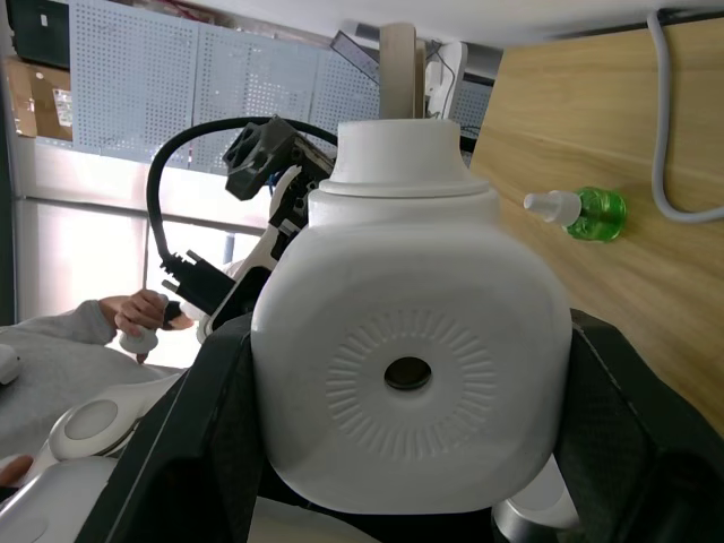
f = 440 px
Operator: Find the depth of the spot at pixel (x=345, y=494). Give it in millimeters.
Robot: 84
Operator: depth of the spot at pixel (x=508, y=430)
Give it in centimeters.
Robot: 7.9
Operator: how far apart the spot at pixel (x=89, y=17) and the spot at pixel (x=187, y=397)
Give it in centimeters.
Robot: 164.8
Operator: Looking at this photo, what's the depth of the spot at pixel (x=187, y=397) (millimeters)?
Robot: 66
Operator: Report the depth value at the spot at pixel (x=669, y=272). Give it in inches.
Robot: 13.7
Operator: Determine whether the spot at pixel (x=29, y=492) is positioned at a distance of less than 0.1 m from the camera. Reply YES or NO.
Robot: NO
